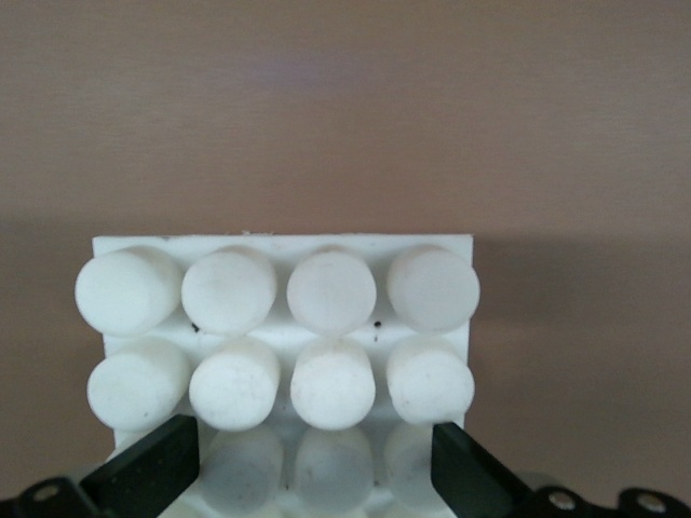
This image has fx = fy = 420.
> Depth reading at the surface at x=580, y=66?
0.139 m.
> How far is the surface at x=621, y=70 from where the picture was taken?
0.139 m.
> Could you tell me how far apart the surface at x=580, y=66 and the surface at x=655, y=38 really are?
The distance is about 0.026 m.
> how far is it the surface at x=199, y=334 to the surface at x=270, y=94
That's roughly 0.083 m.
